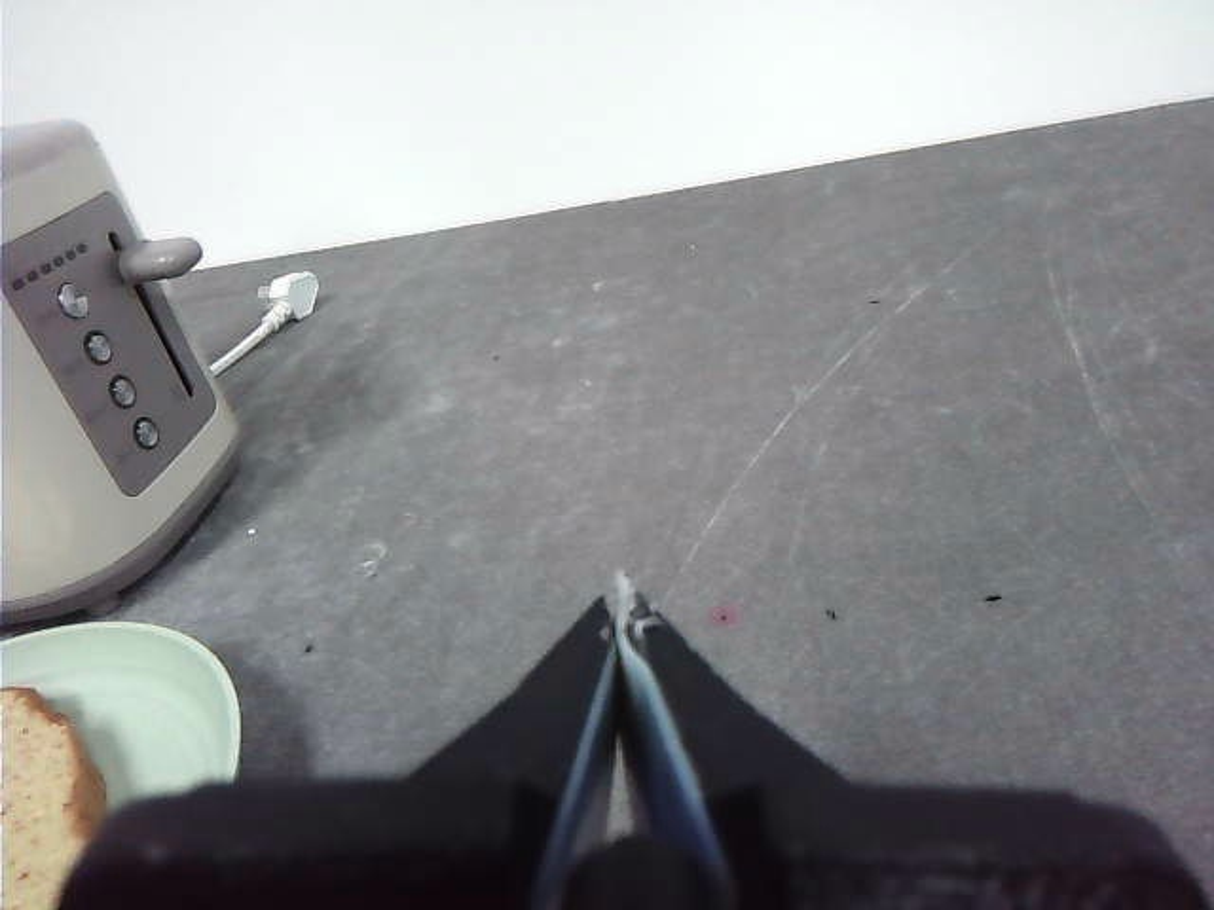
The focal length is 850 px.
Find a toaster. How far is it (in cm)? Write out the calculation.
Position in the image: (120, 425)
Edge pixels: (118, 186), (118, 592)
Size in the image = 592 − 186 = 406 px
Real size ≈ 17.9 cm
Depth = focal length × real size ÷ size in the image = 850 × 17.9 ÷ 406 = 37.5 cm
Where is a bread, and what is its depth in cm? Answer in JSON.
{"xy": [52, 797], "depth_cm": 26.4}
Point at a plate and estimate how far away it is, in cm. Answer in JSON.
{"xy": [145, 692], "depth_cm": 31.5}
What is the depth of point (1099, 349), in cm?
40.7
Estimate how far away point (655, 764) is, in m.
0.10
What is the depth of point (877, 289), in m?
0.51
